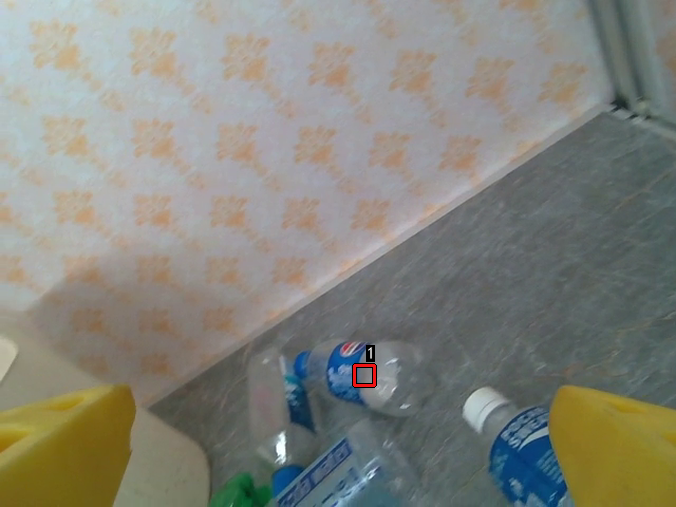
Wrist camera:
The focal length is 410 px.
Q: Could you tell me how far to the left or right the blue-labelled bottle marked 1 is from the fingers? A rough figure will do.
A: right: 2 cm
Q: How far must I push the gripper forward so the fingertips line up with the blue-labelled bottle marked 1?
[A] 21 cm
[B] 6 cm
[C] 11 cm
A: A
